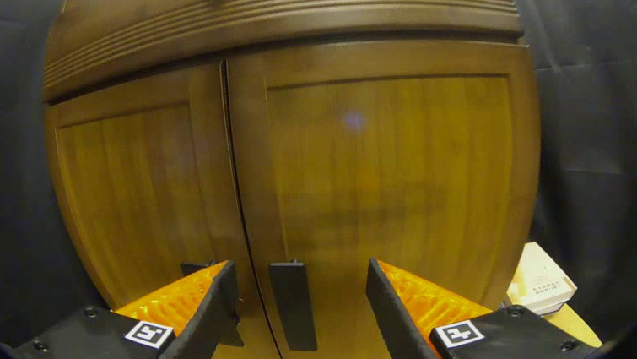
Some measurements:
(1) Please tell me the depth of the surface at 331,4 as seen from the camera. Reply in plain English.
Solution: The picture puts the surface at 331,4 at a depth of 166 millimetres.
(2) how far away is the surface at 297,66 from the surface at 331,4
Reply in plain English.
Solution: From the surface at 331,4 to the surface at 297,66 it is 64 millimetres.
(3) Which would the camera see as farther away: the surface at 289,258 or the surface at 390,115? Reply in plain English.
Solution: Between the surface at 390,115 and the surface at 289,258, the one that lies farther from the camera is the surface at 289,258.
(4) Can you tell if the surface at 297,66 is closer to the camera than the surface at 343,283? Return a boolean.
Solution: True
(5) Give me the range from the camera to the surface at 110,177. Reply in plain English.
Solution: The surface at 110,177 is at a depth of 219 millimetres.
